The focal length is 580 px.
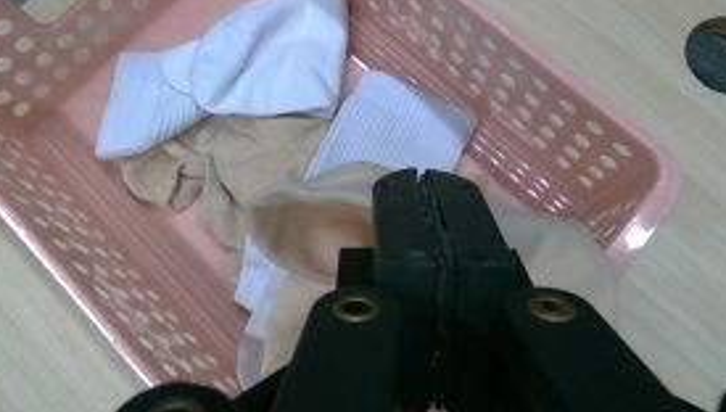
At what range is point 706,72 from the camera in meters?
0.33

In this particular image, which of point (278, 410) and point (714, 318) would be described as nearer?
point (278, 410)

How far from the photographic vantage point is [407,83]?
1.043 ft

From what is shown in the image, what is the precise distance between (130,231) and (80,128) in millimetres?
72

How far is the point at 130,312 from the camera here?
25.3 cm

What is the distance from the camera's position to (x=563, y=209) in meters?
0.31

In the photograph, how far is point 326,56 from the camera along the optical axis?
31.8cm

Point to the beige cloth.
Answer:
(307, 223)

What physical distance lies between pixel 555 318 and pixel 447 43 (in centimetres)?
24.1

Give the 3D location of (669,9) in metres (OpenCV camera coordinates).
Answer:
(0.180, -0.116, 0.329)

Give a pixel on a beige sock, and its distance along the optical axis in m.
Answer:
(212, 175), 0.306 m

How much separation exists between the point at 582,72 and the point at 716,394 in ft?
0.60

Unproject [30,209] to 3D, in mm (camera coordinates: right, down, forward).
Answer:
(-149, 2, 258)

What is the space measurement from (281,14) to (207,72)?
55mm

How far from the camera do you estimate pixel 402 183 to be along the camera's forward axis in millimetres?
113

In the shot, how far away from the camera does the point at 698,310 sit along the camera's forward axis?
29.4 cm

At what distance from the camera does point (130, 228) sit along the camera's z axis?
323mm

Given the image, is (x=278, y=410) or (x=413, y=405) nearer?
(x=278, y=410)

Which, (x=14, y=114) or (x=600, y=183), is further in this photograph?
(x=14, y=114)
